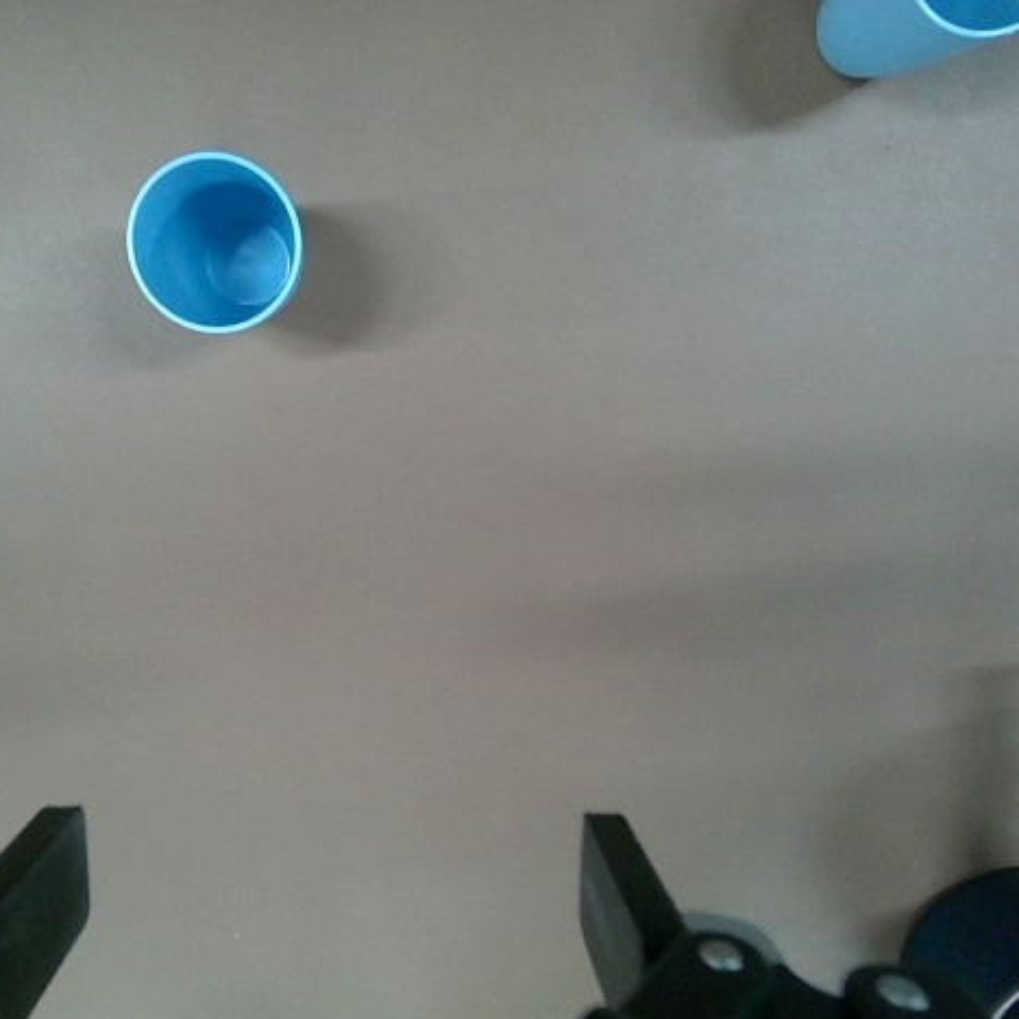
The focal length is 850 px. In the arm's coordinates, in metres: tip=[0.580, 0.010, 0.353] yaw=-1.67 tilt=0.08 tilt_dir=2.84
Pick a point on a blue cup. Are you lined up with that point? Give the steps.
Blue cup: at (214, 244)
Going straight down, the gripper lands at: (382, 511)
Offset right in the image ≈ -0.091 m
Offset up in the image ≈ 0.155 m
Image right, in the arm's axes = (cos(yaw), sin(yaw)) = (cos(-1.67), sin(-1.67)) = (-0.099, -0.995)
Image up, in the arm's axes = (-sin(yaw), cos(yaw)) = (0.995, -0.099)
Move = offset right × image right + offset up × image up = -0.091 × (-0.099, -0.995) + 0.155 × (0.995, -0.099) = (0.163, 0.075) m
Target = tip + move = (0.580, 0.010) + (0.163, 0.075) = (0.743, 0.085) m
Length of the move = √(0.163² + 0.075²) = 0.179 m
Lined up (within 0.02 m)? 0.179 ≥ 0.02, so no
